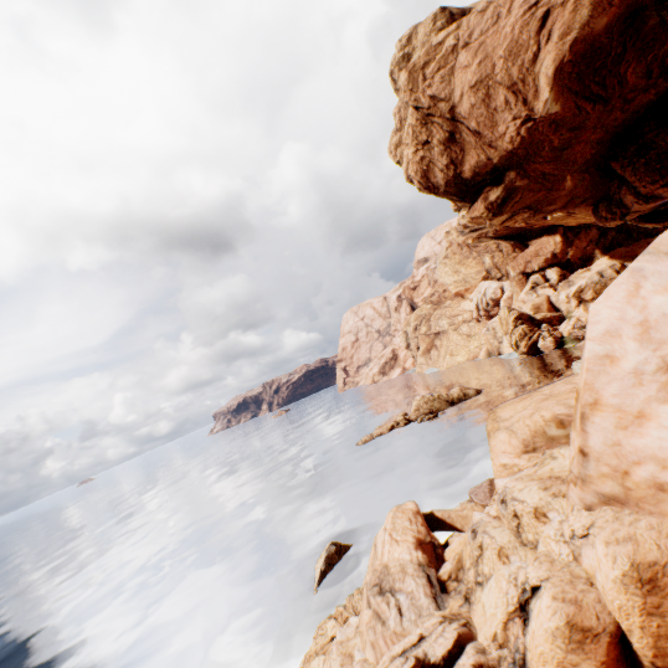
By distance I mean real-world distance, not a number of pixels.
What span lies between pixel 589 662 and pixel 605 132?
1423 inches

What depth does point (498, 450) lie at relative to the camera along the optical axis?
10.7m

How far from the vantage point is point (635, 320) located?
6439 millimetres

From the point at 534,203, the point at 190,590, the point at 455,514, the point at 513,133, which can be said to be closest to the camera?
the point at 455,514

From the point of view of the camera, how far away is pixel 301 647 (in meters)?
17.1

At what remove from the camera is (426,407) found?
50.3 m

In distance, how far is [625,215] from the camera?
120 ft

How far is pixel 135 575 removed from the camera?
118 ft

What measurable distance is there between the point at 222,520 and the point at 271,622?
24.6 metres

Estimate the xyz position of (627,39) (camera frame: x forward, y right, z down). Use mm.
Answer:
(26126, 18280, -18280)

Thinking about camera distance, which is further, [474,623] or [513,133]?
[513,133]

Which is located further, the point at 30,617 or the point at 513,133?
the point at 30,617

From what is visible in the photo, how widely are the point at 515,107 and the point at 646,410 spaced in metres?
30.0

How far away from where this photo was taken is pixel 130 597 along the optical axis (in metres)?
31.1

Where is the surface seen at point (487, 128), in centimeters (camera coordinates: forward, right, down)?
(3172, 1177, -1571)

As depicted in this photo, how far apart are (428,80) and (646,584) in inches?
1487

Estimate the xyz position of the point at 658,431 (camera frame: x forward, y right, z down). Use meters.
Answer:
(6.09, 4.94, 1.51)

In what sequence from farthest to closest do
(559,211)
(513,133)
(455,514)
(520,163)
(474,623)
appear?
(559,211) > (520,163) > (513,133) > (455,514) > (474,623)

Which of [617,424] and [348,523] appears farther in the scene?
[348,523]

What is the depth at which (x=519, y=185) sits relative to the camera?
3417cm

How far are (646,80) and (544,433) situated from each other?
30.6 metres

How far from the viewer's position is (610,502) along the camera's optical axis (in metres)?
6.64

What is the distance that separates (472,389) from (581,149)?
29.1m
